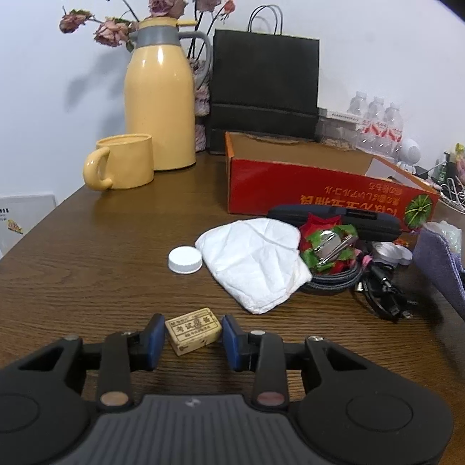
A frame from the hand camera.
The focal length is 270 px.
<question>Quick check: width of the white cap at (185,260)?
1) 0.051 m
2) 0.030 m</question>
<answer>2</answer>
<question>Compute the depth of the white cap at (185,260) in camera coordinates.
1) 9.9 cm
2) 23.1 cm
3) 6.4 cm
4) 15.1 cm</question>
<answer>2</answer>
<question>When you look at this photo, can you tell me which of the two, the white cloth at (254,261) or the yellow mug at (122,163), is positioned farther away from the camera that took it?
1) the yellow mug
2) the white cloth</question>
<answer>1</answer>
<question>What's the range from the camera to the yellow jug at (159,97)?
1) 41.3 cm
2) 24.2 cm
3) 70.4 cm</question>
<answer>1</answer>
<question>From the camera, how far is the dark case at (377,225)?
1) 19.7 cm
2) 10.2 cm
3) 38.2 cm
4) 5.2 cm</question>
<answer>1</answer>
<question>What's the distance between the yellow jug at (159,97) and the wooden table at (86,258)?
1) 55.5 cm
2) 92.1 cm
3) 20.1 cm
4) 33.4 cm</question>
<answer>4</answer>
